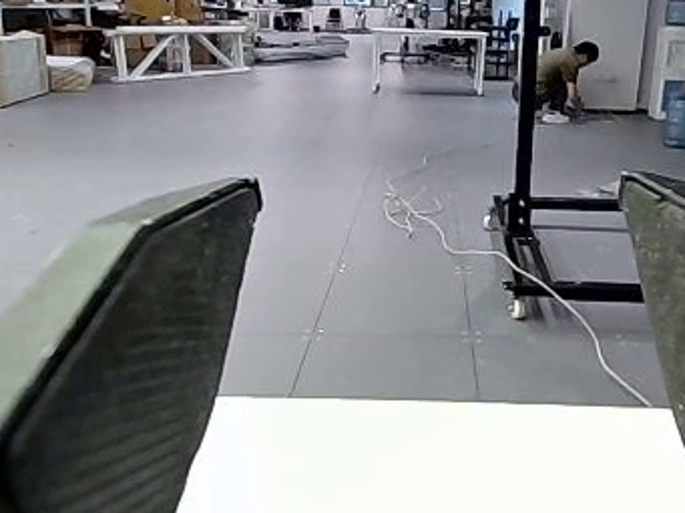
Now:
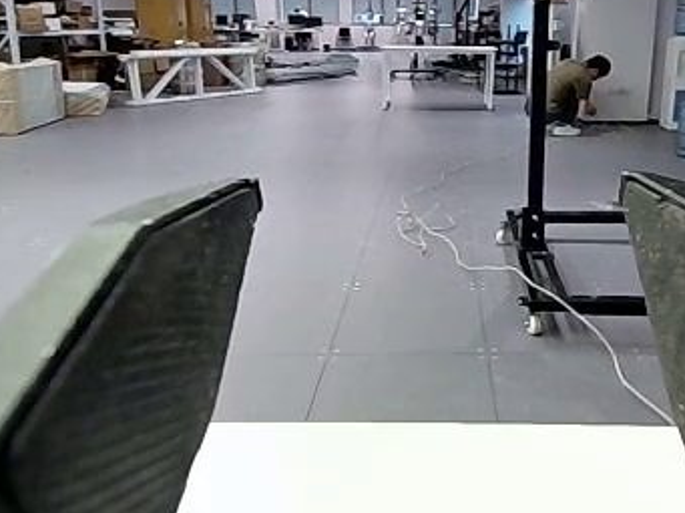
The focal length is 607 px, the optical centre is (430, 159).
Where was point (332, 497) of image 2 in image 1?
[316, 474]
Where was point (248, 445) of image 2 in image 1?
[234, 423]
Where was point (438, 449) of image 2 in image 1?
[423, 428]
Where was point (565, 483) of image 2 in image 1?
[548, 463]
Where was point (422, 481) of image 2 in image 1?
[407, 460]
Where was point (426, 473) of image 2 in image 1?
[411, 452]
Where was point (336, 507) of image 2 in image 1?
[320, 484]
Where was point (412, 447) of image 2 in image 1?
[397, 426]
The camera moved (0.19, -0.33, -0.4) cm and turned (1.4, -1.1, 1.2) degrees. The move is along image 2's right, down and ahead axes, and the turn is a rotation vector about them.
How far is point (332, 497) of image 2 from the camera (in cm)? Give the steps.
In image 1: (316, 474)
Lens distortion: small
Corrected for the turn = (316, 474) rotated by (-1.4, 1.1, -1.2) degrees = (333, 494)
Disparity in y = 494 - 497 = -3 px, too small to triangulate
Depth by eye: about 35.7 cm
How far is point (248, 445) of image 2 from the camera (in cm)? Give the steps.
In image 1: (234, 423)
Lens distortion: small
Corrected for the turn = (234, 423) rotated by (-1.4, 1.1, -1.2) degrees = (250, 443)
Disparity in x = 250 - 248 = 2 px, too small to triangulate
Depth by eye: about 39.8 cm
